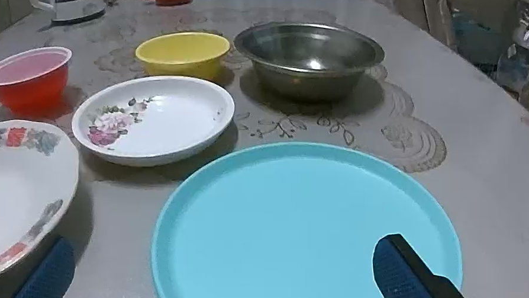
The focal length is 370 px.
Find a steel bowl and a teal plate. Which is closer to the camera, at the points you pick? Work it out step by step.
Steel bowl: at (327, 54), depth ~ 44.9 cm
Teal plate: at (265, 242), depth ~ 23.1 cm
Depths: 23.1 < 44.9
Closer to the camera: teal plate
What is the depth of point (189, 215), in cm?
24.8
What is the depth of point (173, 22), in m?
0.696
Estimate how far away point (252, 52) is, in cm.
42.2
